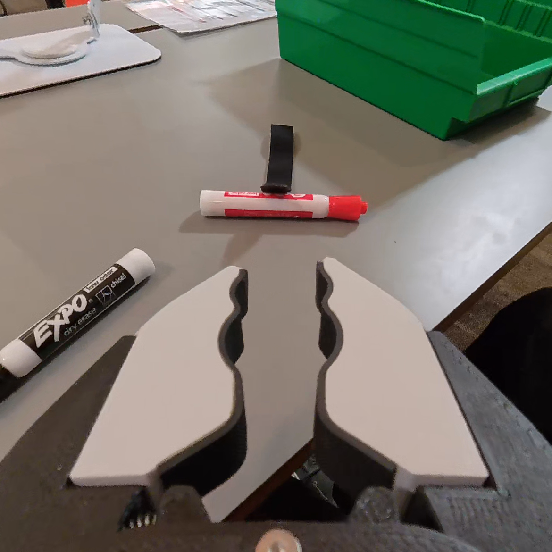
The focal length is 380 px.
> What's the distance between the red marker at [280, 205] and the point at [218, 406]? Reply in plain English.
About 21.7 cm, straight-line.
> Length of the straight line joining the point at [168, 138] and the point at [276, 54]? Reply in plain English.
Around 25.1 cm, point to point.
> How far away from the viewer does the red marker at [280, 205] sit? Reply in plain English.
Close to 27.7 cm.
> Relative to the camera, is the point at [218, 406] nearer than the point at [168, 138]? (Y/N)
Y.
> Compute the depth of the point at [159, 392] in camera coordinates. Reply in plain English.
About 7.8 cm from the camera.
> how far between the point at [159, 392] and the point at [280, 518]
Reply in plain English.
Close to 12.5 cm.
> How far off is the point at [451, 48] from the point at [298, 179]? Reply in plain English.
That's roughly 16.6 cm.
